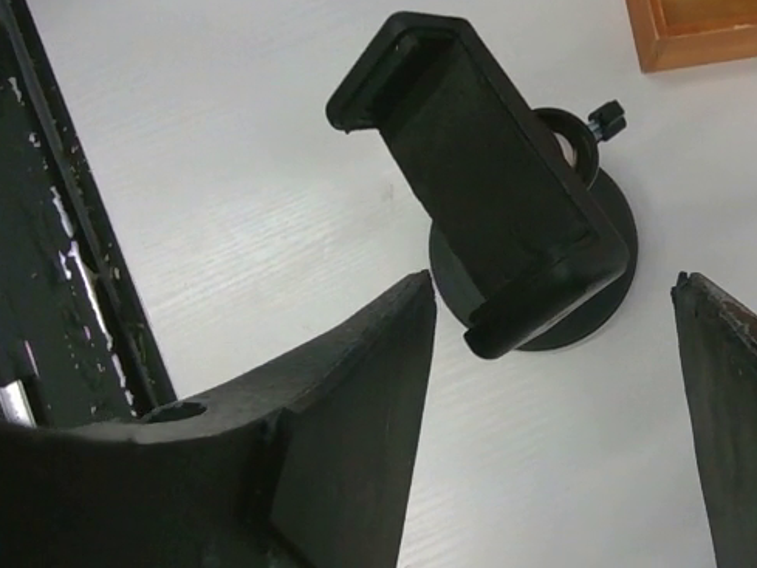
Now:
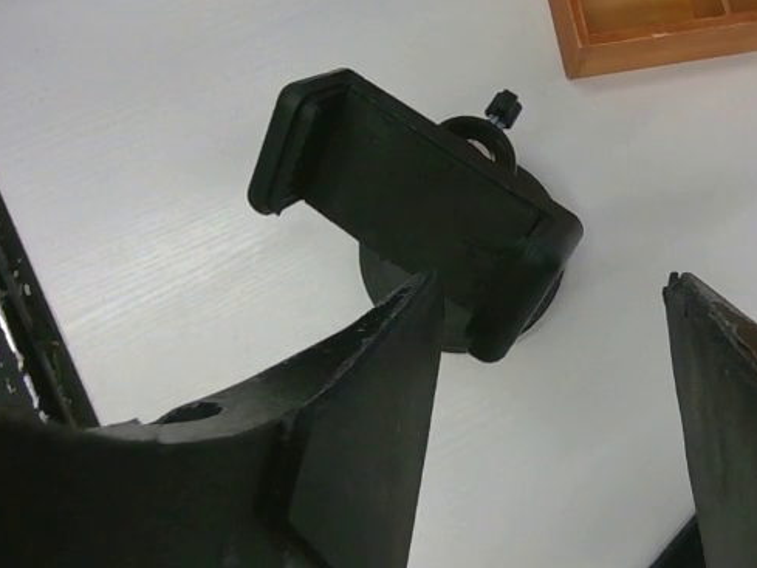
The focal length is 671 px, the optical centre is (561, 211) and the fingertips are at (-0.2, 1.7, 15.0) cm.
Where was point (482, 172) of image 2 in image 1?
[549, 166]
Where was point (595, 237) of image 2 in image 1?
[668, 235]
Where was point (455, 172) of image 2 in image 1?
[523, 154]
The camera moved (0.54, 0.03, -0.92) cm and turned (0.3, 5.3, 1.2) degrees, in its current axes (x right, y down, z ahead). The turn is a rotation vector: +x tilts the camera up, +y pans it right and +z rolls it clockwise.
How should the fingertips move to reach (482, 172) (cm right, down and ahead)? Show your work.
In image 1: (549, 166)
Lens distortion: small
Without the rotation = (549, 166) rotated by (-0.3, -5.3, -1.2) degrees = (486, 170)
Disparity in x = 486 - 482 = 4 px, too small to triangulate
Depth by eye ≈ 15.0 cm
Right of the camera = (x - centre x) * depth / focal length = (482 - 561) * 15.0 / 671 = -1.8 cm
Down from the camera = (y - centre y) * depth / focal length = (172 - 211) * 15.0 / 671 = -0.9 cm
From the fingertips = (right, down, depth) - fingertips = (-1.8, -0.9, 15.0) - (-0.2, 1.7, 15.0) = (-1.6, -2.6, 0.0) cm
If I closed now, would that point be between the fingertips? no
